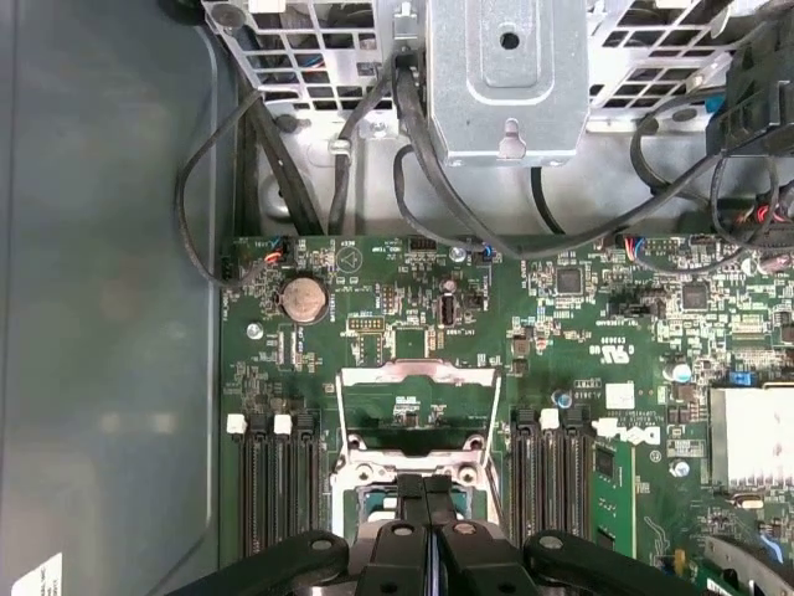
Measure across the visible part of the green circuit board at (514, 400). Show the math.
Actual size ≈ 22.5 cm
Opposite edges: (221, 399), (709, 402)
Apparent size = √((709 - 221)² + (402 - 399)²) = 488 px
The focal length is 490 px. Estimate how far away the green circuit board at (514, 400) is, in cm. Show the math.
Depth = focal length × actual size / apparent size = 490 × 22.5 / 488 = 22.6 cm
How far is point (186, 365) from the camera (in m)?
0.200
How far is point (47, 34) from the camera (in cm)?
12.1
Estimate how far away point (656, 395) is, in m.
0.225
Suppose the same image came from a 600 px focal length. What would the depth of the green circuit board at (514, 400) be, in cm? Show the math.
Depth = focal length × actual size / apparent size = 600 × 22.5 / 488 = 27.7 cm
